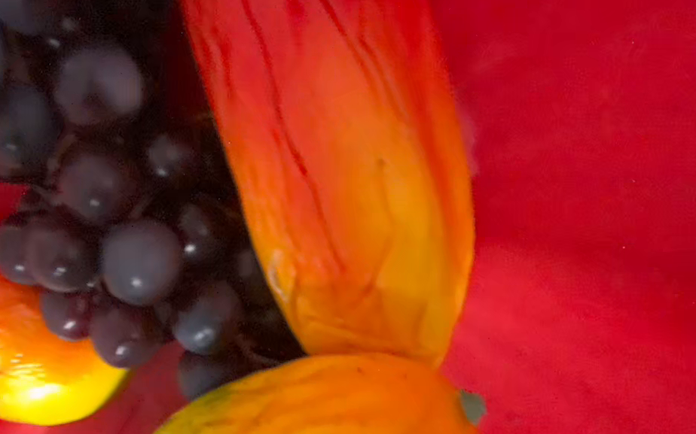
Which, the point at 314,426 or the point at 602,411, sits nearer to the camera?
the point at 314,426

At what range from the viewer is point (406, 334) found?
0.104 metres

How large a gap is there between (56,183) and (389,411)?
0.083 m

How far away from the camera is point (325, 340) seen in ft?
0.341

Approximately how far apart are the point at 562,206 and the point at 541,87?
0.080ft

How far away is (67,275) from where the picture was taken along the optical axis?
10.1 cm

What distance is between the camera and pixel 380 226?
0.325 ft

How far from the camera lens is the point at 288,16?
0.095 metres

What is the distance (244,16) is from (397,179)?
3.9 cm

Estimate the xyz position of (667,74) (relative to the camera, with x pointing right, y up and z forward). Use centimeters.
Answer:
(5.3, 2.2, 11.4)

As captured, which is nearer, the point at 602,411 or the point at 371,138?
the point at 371,138

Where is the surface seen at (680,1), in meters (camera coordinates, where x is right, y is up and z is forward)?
(0.052, 0.032, 0.110)

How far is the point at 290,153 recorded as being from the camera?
0.100m

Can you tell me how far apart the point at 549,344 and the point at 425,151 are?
57mm

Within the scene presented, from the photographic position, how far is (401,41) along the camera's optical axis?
10.2 centimetres

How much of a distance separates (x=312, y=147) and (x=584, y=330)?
2.85 inches

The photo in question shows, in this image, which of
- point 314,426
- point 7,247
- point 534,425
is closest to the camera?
point 314,426

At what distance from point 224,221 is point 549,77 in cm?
7.4

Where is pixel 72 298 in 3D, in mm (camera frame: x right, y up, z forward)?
(-67, -18, 112)

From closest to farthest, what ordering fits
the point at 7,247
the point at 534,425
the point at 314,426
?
the point at 314,426 < the point at 7,247 < the point at 534,425

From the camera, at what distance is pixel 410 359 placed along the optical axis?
10.4 centimetres

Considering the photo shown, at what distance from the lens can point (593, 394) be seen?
124 millimetres

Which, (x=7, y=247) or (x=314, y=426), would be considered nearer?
(x=314, y=426)
